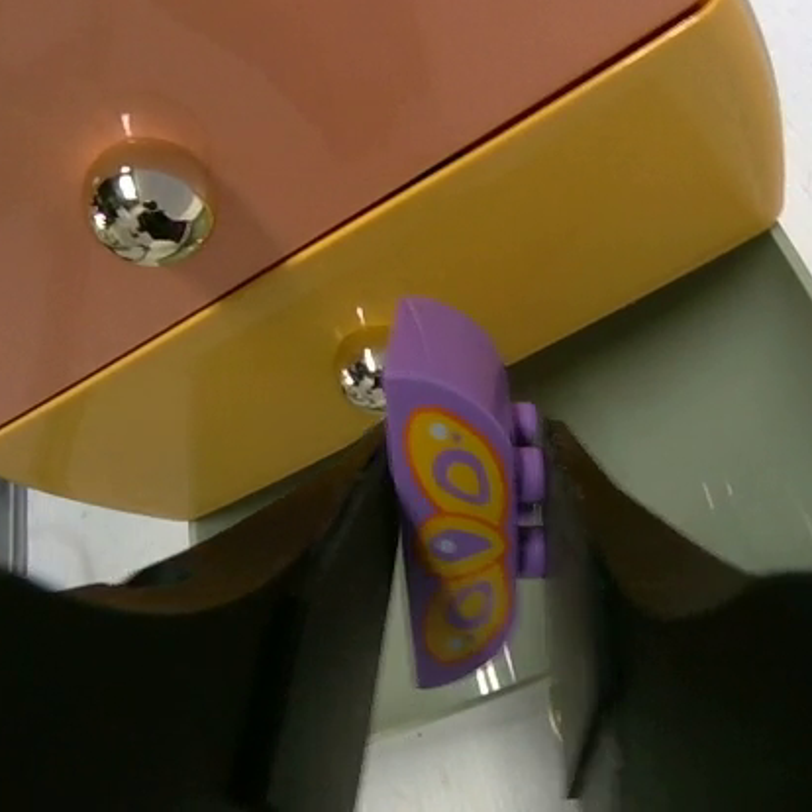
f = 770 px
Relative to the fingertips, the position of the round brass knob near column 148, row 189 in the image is higher.
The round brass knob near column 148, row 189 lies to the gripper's left.
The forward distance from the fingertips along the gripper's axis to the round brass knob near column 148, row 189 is 25 mm.
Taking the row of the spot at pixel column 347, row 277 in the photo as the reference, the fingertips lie below it.
